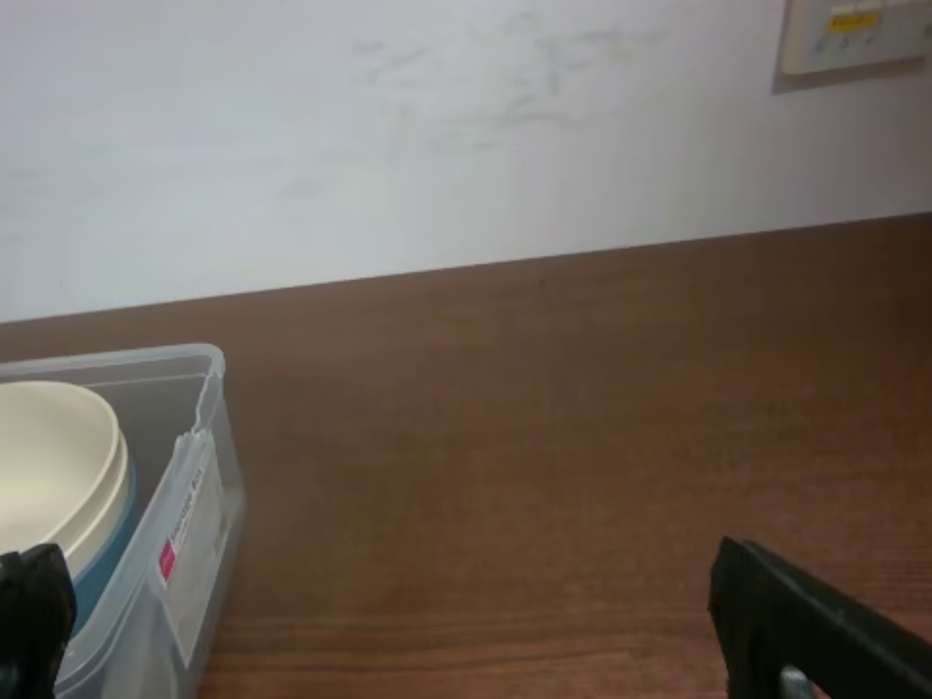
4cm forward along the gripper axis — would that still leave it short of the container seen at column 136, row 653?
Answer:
yep
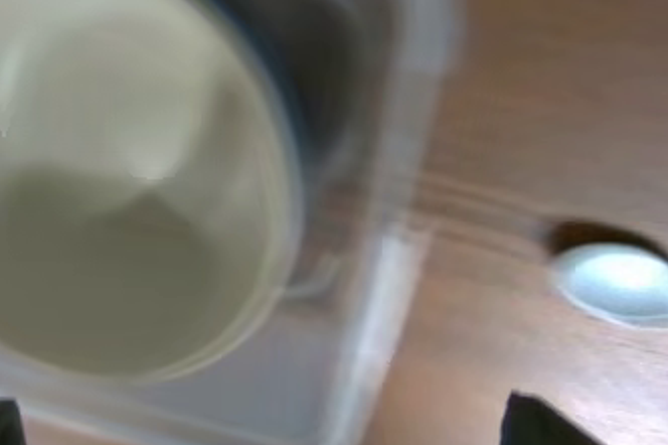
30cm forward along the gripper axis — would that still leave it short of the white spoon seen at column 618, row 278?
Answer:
nope
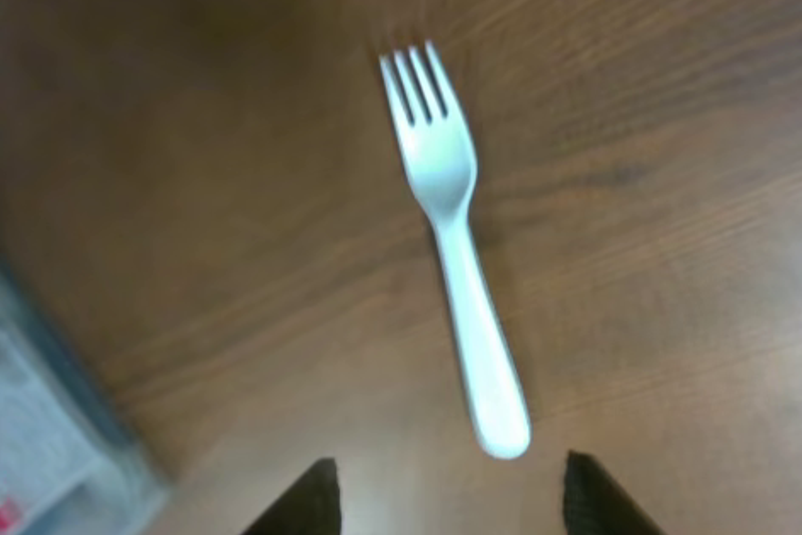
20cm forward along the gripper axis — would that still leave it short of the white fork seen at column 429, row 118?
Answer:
nope
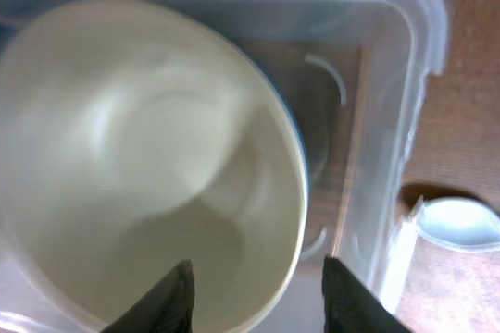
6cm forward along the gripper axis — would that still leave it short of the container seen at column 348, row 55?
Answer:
yep
